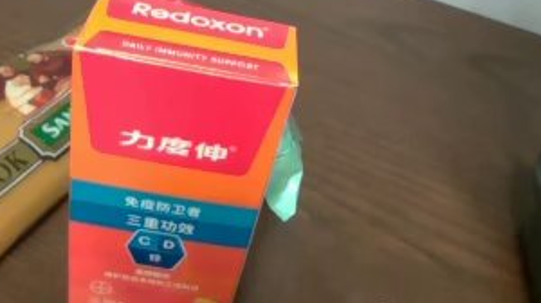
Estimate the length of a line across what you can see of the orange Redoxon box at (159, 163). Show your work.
True size ~ 6.7 cm
Edges: (71, 150), (268, 180)
Apparent size = sqrt((268 - 71)**2 + (180 - 150)**2) = 199 px
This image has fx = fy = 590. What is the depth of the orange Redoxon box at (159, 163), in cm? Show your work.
Distance = focal length * true size / apparent size = 590 * 6.7 / 199 = 19.9 cm
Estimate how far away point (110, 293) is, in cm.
24.3
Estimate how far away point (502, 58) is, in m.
0.537
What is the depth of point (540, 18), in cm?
59.0
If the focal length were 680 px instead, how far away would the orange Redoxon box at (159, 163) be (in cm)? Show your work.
Distance = focal length * true size / apparent size = 680 * 6.7 / 199 = 22.9 cm
